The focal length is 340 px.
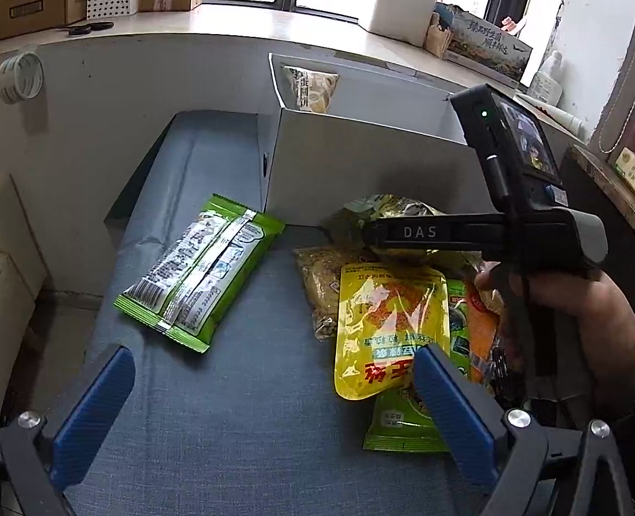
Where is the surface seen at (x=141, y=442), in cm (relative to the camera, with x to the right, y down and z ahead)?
(-10.5, 11.6, 16.6)

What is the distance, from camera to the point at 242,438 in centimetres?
18.8

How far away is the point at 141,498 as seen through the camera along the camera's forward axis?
5.59 inches

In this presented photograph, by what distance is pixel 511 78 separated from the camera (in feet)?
2.583

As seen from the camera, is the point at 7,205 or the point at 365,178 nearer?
the point at 365,178

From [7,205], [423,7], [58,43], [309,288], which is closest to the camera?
[309,288]

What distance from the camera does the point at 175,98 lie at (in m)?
0.456

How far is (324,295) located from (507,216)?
149 millimetres

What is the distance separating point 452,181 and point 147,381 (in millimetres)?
325

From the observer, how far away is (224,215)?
0.982 feet

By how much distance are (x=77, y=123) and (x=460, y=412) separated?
63.9 cm

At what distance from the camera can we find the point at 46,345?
0.670 meters

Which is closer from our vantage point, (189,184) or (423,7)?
(189,184)

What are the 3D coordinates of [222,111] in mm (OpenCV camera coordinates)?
(-147, -235, 491)

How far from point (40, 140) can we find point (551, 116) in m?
1.157

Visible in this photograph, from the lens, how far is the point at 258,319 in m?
0.252

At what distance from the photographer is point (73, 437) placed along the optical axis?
0.059 m

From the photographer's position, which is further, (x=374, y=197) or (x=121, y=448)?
(x=374, y=197)

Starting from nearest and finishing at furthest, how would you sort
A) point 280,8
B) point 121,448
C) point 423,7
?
1. point 121,448
2. point 423,7
3. point 280,8

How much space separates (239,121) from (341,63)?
0.604 ft

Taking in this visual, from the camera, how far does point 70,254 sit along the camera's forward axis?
65.6 cm

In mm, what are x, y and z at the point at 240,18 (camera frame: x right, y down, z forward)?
(-142, -490, 551)

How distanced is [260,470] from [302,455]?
0.028m
